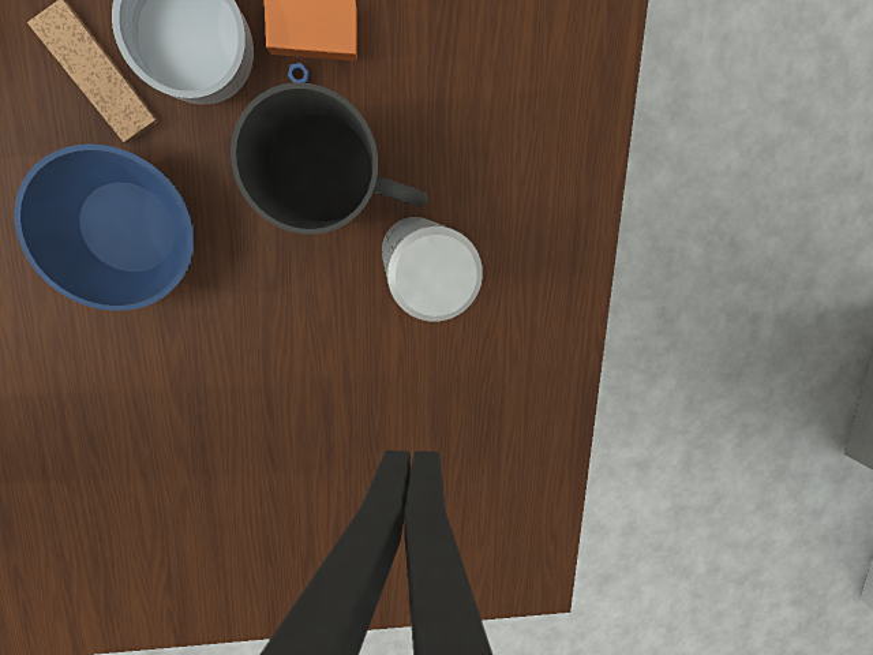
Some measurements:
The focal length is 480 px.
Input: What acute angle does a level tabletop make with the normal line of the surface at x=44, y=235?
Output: 30 deg
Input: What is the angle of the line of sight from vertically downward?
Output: 17 deg
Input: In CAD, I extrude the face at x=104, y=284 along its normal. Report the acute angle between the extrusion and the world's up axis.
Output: 53 deg
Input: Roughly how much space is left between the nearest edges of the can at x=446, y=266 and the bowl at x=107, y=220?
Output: 13 centimeters
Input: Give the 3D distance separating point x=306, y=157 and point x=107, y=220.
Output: 15 centimeters
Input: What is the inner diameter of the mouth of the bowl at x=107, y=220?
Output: 10 centimeters
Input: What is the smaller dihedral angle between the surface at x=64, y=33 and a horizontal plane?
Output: 0 deg
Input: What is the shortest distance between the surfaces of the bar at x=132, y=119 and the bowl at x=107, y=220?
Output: 2 centimeters
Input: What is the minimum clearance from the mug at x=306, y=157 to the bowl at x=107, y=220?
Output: 5 centimeters
